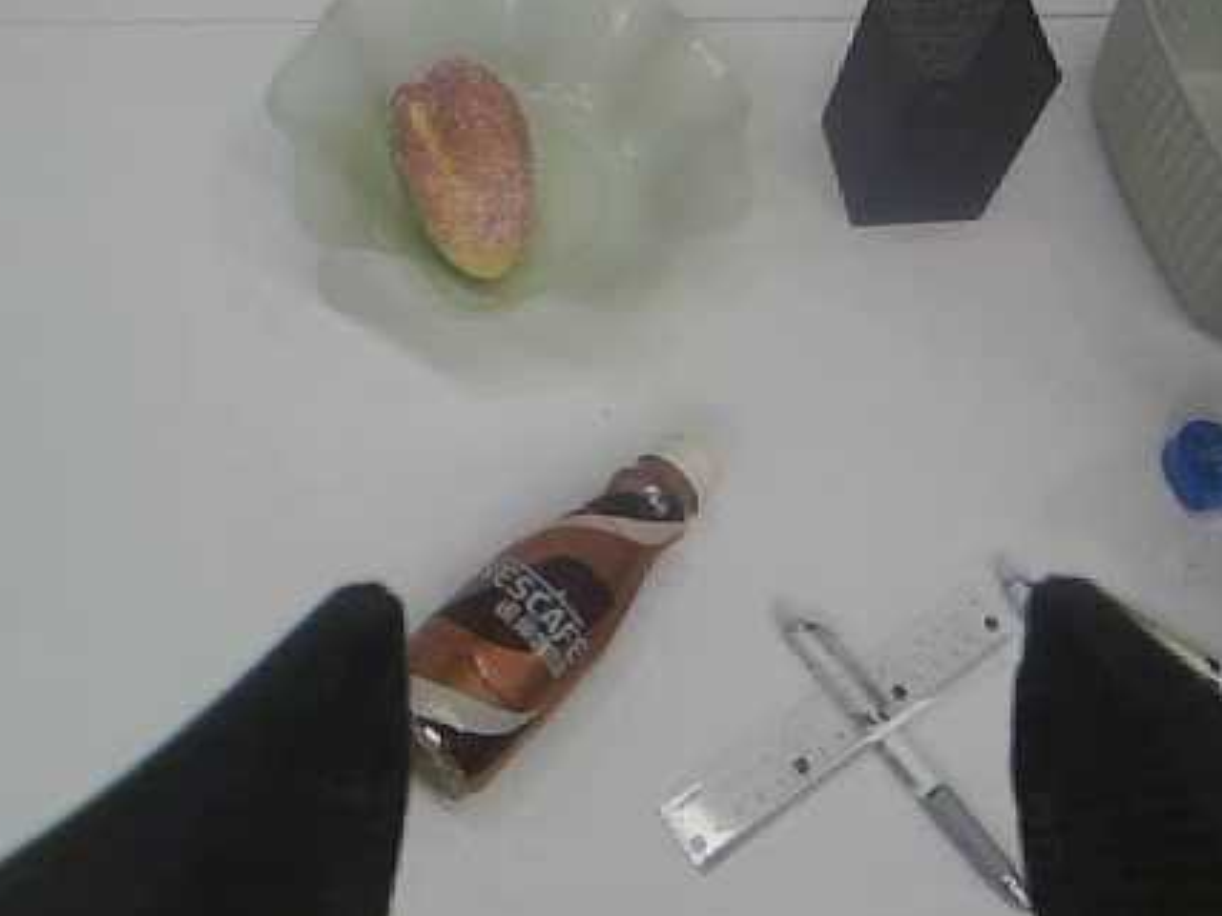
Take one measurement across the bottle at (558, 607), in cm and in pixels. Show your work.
Actual size ~ 5.1 cm
Opposite edges: (499, 554), (602, 646)
Size in pixels = sqrt((602 - 499)**2 + (646 - 554)**2) = 138 px
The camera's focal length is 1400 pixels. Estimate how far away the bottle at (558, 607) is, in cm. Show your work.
Distance from the camera = focal length * actual size / size in pixels = 1400 * 5.1 / 138 = 51.7 cm
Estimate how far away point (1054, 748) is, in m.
0.108
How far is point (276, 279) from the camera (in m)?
0.635
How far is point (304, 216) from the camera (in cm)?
59.7
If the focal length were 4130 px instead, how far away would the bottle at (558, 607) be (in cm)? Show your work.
Distance from the camera = focal length * actual size / size in pixels = 4130 * 5.1 / 138 = 152.6 cm
